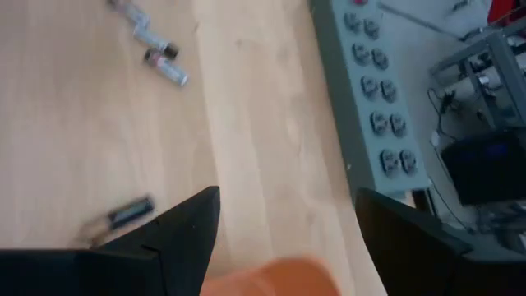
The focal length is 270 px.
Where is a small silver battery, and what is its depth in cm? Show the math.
Pixel: (154, 57)
Opposite edges: (146, 51), (184, 83)
Size in pixels = sqrt((184 - 146)^2 + (83 - 51)^2) = 50 px
Actual size: about 4.4 cm
Distance = focal length * actual size / size in pixels = 270 * 4.4 / 50 = 23.8 cm
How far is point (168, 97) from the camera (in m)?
0.250
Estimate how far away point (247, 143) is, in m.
0.279
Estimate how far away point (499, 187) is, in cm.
186.5
